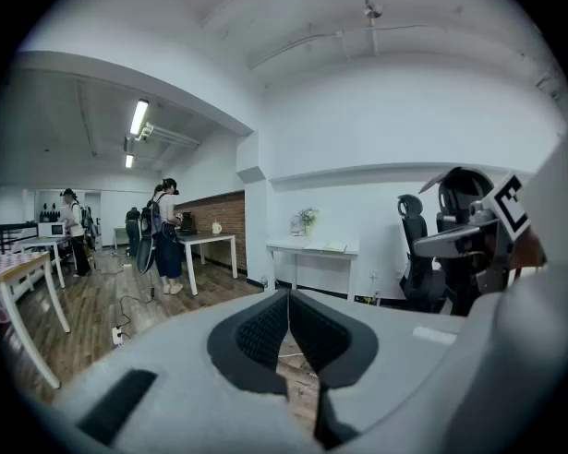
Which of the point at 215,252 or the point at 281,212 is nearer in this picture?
the point at 281,212

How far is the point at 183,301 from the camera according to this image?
141.8 cm

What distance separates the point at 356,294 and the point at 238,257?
1.912m

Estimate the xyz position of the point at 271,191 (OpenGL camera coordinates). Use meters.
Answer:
(-0.161, 0.474, -1.811)

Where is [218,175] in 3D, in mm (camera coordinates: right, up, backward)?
(-1255, 973, -2424)

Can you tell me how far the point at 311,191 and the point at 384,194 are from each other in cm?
81.2

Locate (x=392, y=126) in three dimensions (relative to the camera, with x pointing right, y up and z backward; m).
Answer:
(1.062, 0.984, -0.965)

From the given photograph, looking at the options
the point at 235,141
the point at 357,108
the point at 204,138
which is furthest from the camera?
the point at 204,138

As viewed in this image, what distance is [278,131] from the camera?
1.630 metres

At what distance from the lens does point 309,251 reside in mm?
1054

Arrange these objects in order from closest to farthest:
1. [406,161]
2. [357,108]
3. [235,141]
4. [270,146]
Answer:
[406,161], [357,108], [270,146], [235,141]

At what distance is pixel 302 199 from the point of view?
66.55 inches

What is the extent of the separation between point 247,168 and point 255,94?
117.1 centimetres

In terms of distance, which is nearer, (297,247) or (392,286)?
(297,247)

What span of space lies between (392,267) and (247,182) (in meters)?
2.083

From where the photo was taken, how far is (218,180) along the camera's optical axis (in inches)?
95.44

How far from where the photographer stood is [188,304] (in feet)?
4.484

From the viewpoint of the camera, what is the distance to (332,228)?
4.967ft

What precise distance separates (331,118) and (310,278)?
6.313 feet

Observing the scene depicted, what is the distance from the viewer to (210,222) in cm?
281.1

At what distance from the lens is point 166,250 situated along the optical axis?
144.2cm

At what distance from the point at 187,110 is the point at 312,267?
360.5cm
